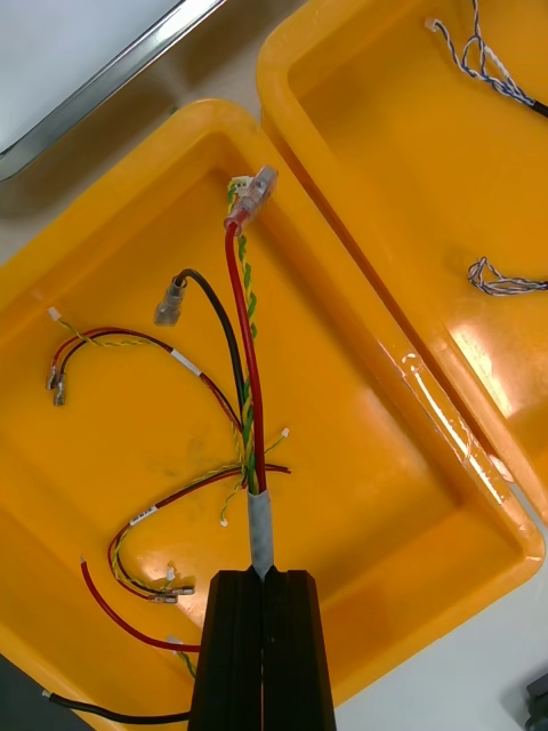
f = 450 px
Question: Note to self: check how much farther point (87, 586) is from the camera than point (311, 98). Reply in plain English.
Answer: 0.069 metres.

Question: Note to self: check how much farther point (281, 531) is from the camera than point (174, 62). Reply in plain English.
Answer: 0.080 metres.

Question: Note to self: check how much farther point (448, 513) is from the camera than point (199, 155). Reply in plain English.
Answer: 0.117 metres.

